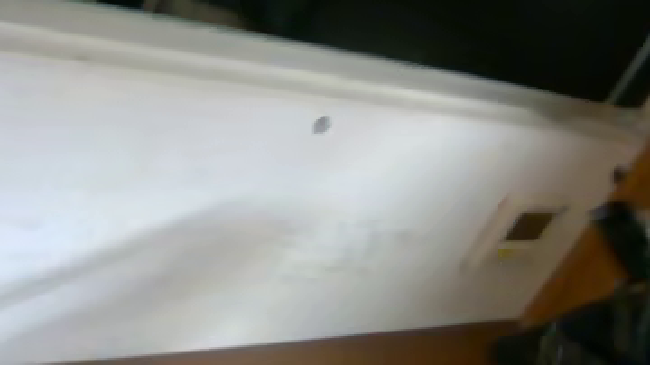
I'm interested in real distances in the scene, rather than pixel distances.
How far from the spot at (15, 233) is the spot at (345, 114)? Answer in a sentence.
The segment joining the spot at (345, 114) and the spot at (15, 233) has a length of 328 mm.
Distance of the spot at (183, 290) from the lens? Answer in a sentence.
The camera sees the spot at (183, 290) at a depth of 641 mm.
Find which of the spot at (428, 140) and the spot at (15, 233) lies farther from the camera. Answer in a sentence.
Between the spot at (428, 140) and the spot at (15, 233), the more distant from the lens is the spot at (428, 140).
Is it more than 1000 mm from the camera to the spot at (345, 114)? True or false?
false
The spot at (412, 170) and the spot at (71, 98): which one is nearer to the camera? Answer in a sentence.
Between the spot at (412, 170) and the spot at (71, 98), the lens is nearest to the spot at (71, 98).
Give me the depth of the spot at (575, 8). Answer in a sentence.
The photo places the spot at (575, 8) at a depth of 729 mm.
